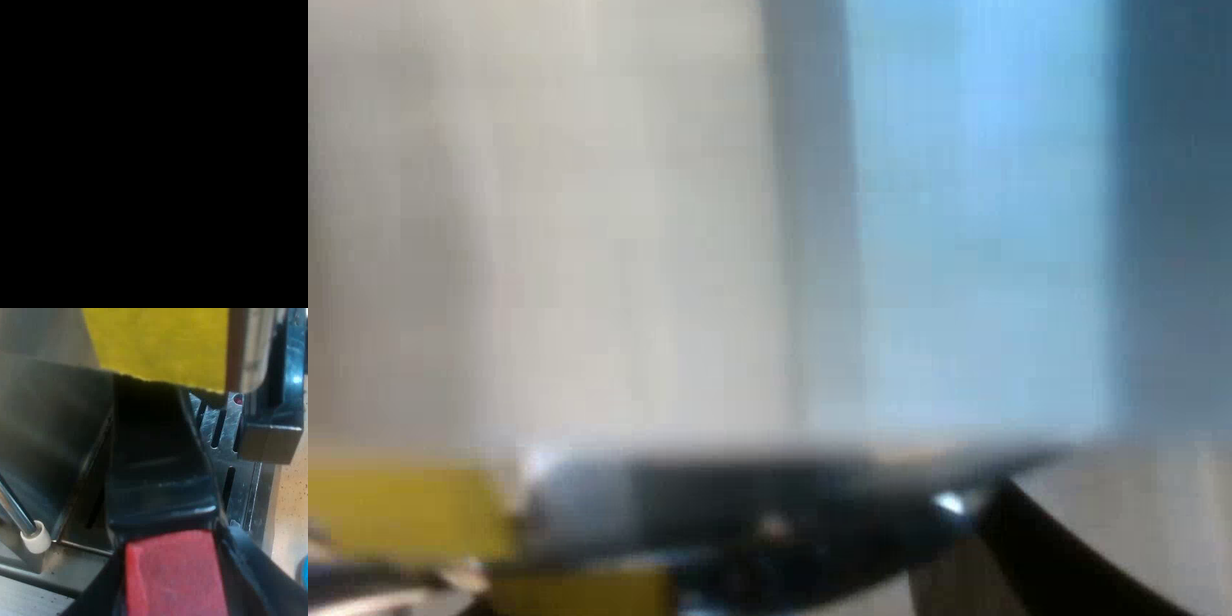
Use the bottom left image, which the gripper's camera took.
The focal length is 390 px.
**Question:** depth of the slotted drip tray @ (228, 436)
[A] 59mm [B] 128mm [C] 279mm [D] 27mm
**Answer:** C

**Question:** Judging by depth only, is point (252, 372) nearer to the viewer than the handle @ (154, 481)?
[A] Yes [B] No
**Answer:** A

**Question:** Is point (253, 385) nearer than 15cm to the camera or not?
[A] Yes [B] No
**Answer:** A

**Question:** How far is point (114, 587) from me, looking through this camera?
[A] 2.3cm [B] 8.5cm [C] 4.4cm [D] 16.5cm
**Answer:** B

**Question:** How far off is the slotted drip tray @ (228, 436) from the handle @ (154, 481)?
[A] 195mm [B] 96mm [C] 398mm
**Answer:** A

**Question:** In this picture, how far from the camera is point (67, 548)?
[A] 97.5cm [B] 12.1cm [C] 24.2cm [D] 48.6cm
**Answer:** C

